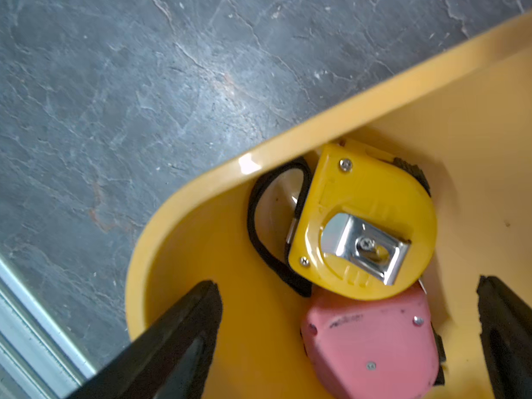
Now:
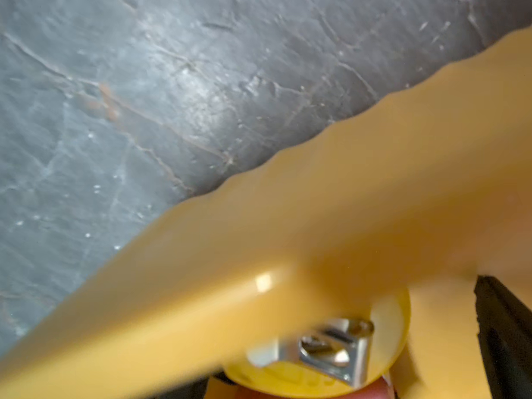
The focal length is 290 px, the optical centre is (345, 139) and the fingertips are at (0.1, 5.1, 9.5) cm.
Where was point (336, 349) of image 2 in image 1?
[379, 256]
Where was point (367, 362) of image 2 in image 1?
[399, 269]
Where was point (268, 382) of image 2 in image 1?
[321, 276]
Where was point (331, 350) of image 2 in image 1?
[375, 256]
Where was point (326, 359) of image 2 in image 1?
[372, 263]
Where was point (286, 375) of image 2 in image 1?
[334, 271]
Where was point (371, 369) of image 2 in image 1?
[402, 275]
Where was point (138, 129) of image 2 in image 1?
[244, 104]
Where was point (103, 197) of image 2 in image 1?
[214, 151]
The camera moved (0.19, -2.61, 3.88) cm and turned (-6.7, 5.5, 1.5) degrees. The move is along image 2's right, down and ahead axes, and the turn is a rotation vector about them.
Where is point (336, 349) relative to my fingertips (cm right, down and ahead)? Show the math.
Same point in image 1: (379, 256)
Lens distortion: small
Corrected for the turn = (379, 256) rotated by (6.7, -5.5, -1.5) degrees = (353, 217)
Shift in y = 217 - 349 = -132 px
Pixels from centre = 217 - 139 = 78 px
Depth = (focal length · move down - pixels from centre · move ahead) / shift = (290 · (-2.61) - 78 · 3.88) / (-132) = (-756.9 - 302.64) / (-132) = -1059.54 / (-132) = 8.0 cm
Right of the camera ≈ -0.3 cm
Down from the camera ≈ 5.4 cm
Offset = (right, down, depth) - fingertips = (-0.3, 5.4, 8.0) - (0.1, 5.1, 9.5) = (-0.4, 0.3, -1.5) cm
Is that point where the fingertips would close? yes
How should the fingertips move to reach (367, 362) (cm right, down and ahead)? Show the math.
Same point in image 1: (399, 269)
Lens distortion: small
Corrected for the turn = (399, 269) rotated by (6.7, -5.5, -1.5) degrees = (372, 228)
Shift in y = 228 - 362 = -134 px
Pixels from centre = 228 - 139 = 89 px
Depth = (focal length · move down - pixels from centre · move ahead) / shift = (290 · (-2.61) - 89 · 3.88) / (-134) = (-756.9 - 345.32) / (-134) = -1102.22 / (-134) = 8.2 cm
Right of the camera ≈ 0.6 cm
Down from the camera ≈ 5.9 cm
Offset = (right, down, depth) - fingertips = (0.6, 5.9, 8.2) - (0.1, 5.1, 9.5) = (0.5, 0.8, -1.3) cm
Is that point where the fingertips would close? yes
